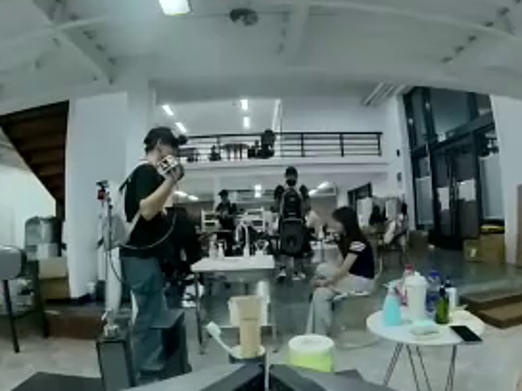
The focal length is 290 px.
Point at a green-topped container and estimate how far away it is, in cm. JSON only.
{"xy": [313, 349], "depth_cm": 54.7}
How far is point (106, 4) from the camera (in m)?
1.788
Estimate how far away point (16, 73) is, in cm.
238.7
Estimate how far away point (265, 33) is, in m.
2.438
